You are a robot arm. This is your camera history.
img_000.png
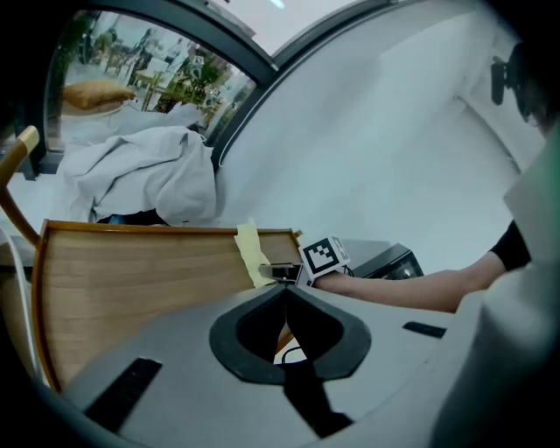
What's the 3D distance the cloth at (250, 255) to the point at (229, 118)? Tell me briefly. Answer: Estimated: 25.0 inches.
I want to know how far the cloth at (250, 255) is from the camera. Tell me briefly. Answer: It's roughly 12.1 inches from the lens.
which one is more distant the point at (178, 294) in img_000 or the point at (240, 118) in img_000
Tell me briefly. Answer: The point at (240, 118) in img_000, it's more distant.
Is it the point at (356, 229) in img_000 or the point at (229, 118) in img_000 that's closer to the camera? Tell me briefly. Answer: The nearer one is the point at (229, 118) in img_000.
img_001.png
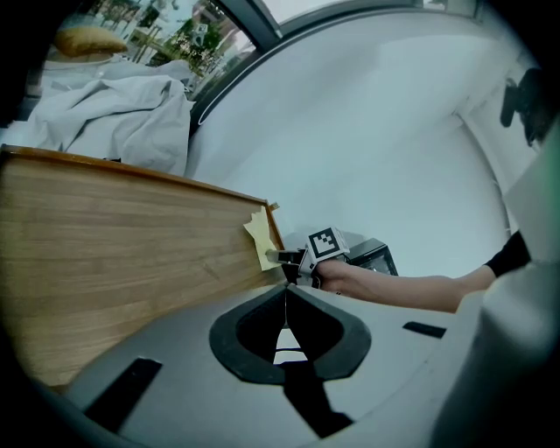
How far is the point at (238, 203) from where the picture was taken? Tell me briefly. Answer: It's roughly 13.6 inches from the lens.
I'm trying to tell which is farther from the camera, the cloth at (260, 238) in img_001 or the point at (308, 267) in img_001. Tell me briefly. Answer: My answer is the cloth at (260, 238) in img_001.
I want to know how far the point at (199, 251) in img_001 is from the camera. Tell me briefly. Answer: Somewhere near 8.1 inches.
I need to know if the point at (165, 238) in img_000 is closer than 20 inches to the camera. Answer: yes
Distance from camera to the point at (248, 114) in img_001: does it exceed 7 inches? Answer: yes
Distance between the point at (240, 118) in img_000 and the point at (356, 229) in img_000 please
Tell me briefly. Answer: About 46.5 inches, straight-line.
